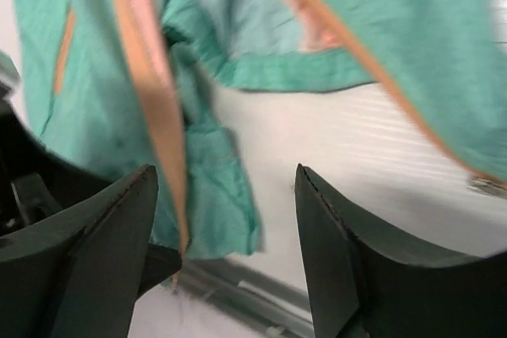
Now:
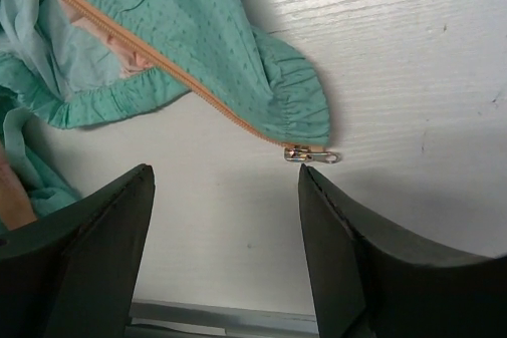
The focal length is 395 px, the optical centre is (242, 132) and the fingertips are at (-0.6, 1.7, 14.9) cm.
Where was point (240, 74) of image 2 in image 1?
[461, 89]
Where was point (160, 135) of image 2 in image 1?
[324, 119]
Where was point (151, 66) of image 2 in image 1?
[337, 46]
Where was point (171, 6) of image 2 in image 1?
out of view
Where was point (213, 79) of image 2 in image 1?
[411, 79]
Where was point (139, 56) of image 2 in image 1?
[327, 33]
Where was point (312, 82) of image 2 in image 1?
out of view
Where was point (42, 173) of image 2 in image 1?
[202, 111]
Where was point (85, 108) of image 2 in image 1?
[252, 72]
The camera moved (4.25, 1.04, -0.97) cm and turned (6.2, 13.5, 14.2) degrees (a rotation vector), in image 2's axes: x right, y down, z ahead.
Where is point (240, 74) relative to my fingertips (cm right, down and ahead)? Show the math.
Same point in image 1: (461, 89)
Lens distortion: small
With the camera's turn undone = (461, 89) rotated by (-6.2, -13.5, -14.2) degrees = (341, 97)
Shift in x = 341 - 240 = 101 px
Pixels from centre = 341 - 242 = 99 px
Depth = (focal length * move right - pixels from centre * move ahead) / shift = (395 * 4.25 - 99 * (-0.97)) / 101 = (1678.75 - (-96.03)) / 101 = 1774.78 / 101 = 17.6 cm
Right of the camera = (x - centre x) * depth / focal length = (240 - 242) * 17.6 / 395 = -0.1 cm
Down from the camera = (y - centre y) * depth / focal length = (74 - 132) * 17.6 / 395 = -2.6 cm
Offset = (right, down, depth) - fingertips = (-0.1, -2.6, 17.6) - (-0.6, 1.7, 14.9) = (0.5, -4.3, 2.7) cm
Between the fingers? no
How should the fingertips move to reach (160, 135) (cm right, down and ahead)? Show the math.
Same point in image 1: (324, 119)
Lens distortion: small
With the camera's turn undone = (324, 119) rotated by (-6.2, -13.5, -14.2) degrees = (230, 153)
Shift in x = 230 - 160 = 70 px
Pixels from centre = 230 - 242 = -12 px
Depth = (focal length * move right - pixels from centre * move ahead) / shift = (395 * 4.25 - (-12) * (-0.97)) / 70 = (1678.75 - 11.64) / 70 = 1667.11 / 70 = 23.8 cm
Right of the camera = (x - centre x) * depth / focal length = (160 - 242) * 23.8 / 395 = -4.9 cm
Down from the camera = (y - centre y) * depth / focal length = (135 - 132) * 23.8 / 395 = 0.2 cm
Offset = (right, down, depth) - fingertips = (-4.9, 0.2, 23.8) - (-0.6, 1.7, 14.9) = (-4.3, -1.5, 8.9) cm
Between the fingers? no
